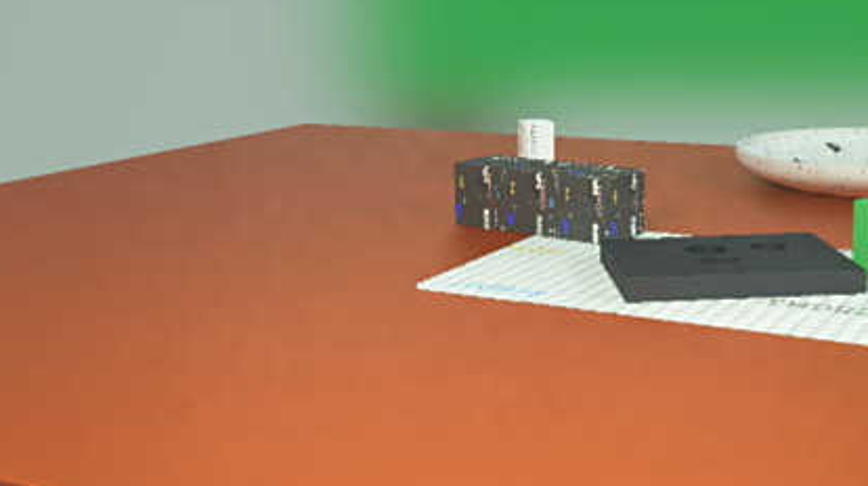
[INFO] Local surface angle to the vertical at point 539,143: 0°
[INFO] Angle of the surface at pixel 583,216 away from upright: 0°
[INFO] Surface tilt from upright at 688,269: 88°
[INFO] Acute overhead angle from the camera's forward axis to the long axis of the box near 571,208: 48°
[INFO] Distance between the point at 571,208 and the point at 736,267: 0.192 meters
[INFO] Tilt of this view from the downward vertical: 78°
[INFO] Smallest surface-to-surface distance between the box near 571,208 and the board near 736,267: 0.048 meters
